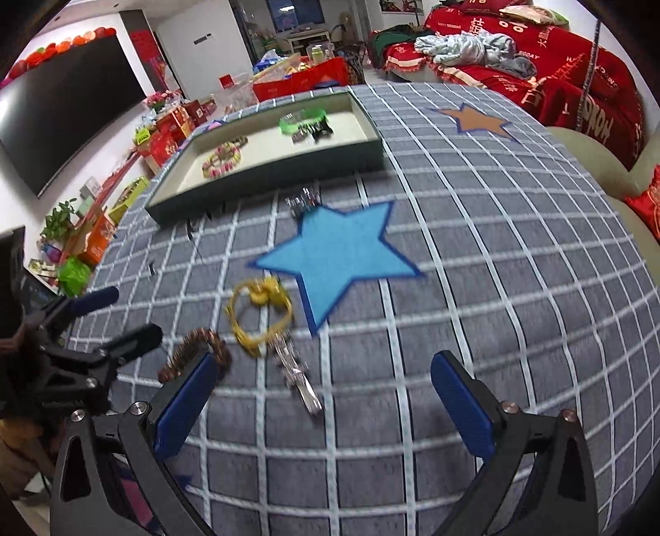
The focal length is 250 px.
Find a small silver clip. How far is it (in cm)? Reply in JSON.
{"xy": [287, 358], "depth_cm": 15.3}
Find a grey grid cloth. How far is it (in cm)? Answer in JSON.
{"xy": [537, 287], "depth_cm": 14.1}
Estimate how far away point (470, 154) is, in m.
0.237
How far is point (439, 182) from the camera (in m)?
0.218
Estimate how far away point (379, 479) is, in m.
0.106
